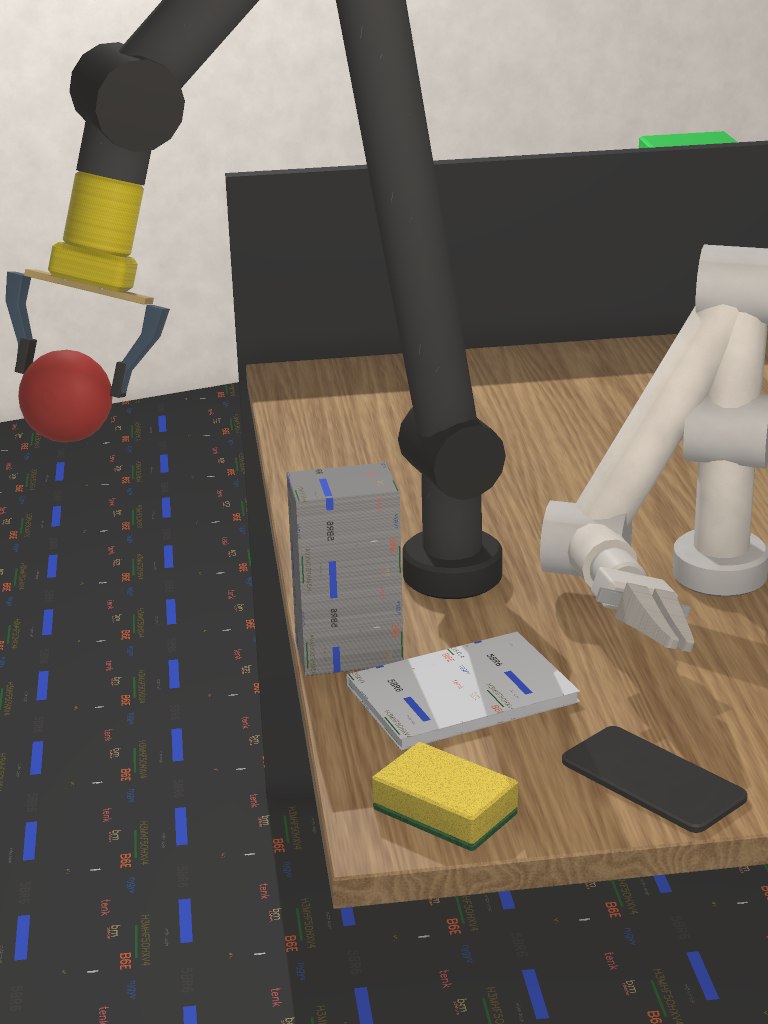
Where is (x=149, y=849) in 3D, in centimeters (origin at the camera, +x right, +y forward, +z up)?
(-33.8, 257.9, -48.6)

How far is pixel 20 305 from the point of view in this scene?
1.563 meters

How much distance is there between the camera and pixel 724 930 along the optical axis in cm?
238.4

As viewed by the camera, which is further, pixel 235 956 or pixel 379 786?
pixel 235 956

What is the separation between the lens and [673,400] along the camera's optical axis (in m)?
1.704

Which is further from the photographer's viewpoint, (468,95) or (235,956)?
(468,95)

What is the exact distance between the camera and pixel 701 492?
1754mm

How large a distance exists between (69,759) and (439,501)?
4.066 ft

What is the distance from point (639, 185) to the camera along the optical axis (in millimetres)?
2340

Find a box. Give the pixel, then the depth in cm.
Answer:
(346, 567), 161.2 cm

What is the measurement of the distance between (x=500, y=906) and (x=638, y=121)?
8.045 feet

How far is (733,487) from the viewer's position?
5.688 ft

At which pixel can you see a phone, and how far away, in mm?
(655, 778), 1476 mm

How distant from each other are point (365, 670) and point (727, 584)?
0.381 m

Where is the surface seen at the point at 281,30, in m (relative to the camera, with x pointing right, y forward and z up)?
(-0.224, 3.915, 1.053)

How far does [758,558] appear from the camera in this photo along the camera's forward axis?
176.5cm

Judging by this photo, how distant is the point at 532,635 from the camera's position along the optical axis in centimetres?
171.0

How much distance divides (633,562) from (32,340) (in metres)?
0.578

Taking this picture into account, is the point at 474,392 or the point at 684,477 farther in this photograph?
the point at 474,392
